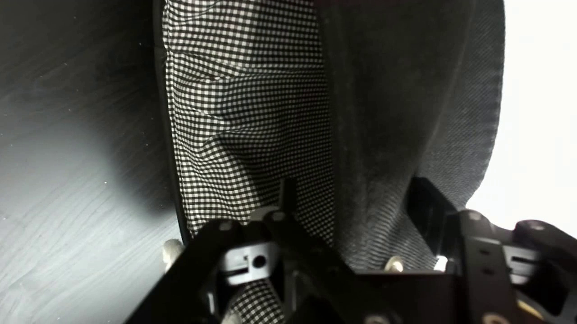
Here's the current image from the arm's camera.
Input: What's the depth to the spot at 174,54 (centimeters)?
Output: 33.7 cm
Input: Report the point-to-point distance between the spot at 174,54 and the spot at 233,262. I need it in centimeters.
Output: 28.4 cm
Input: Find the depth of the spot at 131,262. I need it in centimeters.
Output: 41.6 cm
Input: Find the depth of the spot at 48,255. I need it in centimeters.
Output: 35.8 cm
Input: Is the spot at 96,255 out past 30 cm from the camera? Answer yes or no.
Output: yes
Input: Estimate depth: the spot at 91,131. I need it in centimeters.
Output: 35.0 cm
